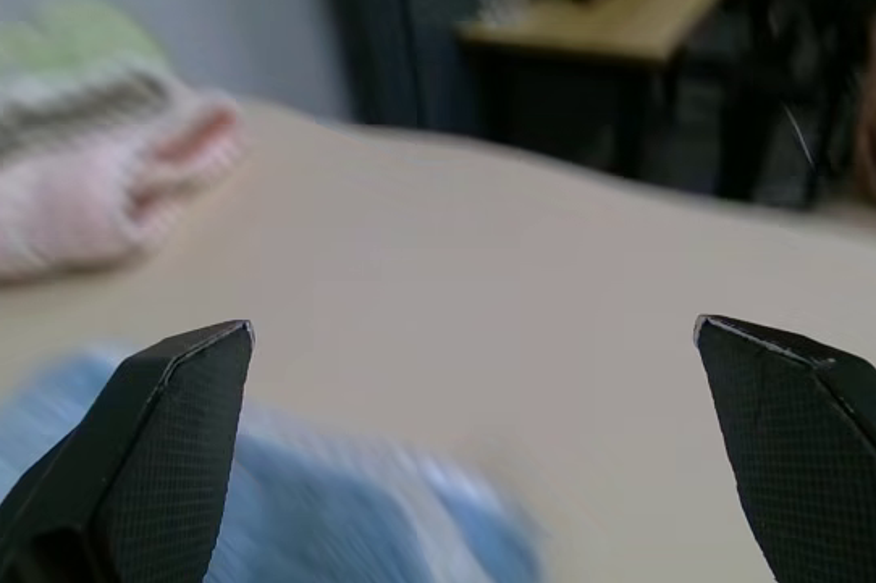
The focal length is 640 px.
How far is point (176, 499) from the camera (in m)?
0.073
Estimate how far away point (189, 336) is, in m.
0.094
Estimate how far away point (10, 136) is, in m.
0.272
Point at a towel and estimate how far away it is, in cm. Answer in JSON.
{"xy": [91, 199], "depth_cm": 27.6}
